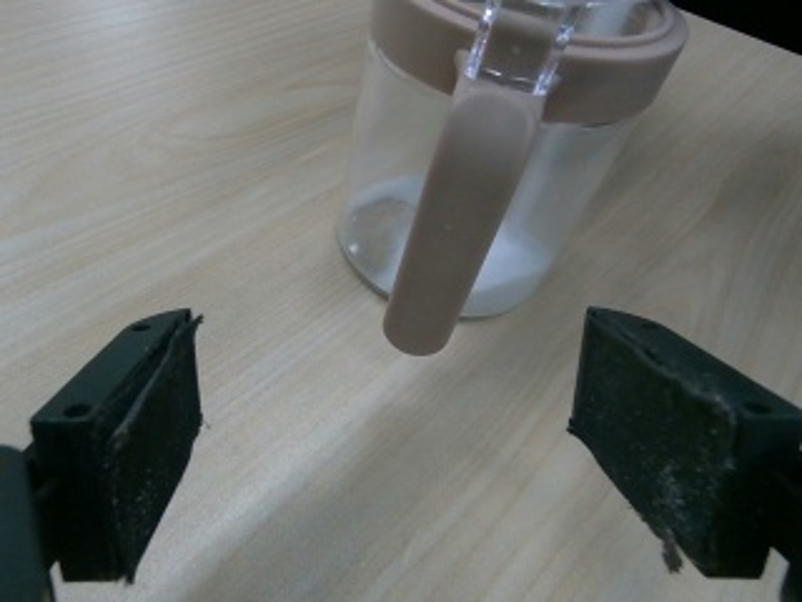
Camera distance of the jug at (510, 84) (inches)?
About 4.2 inches
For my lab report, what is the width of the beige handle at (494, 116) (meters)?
About 0.016 meters
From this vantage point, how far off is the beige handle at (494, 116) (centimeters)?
About 10.4 centimeters
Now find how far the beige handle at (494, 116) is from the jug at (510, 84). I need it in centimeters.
About 0.8 centimeters
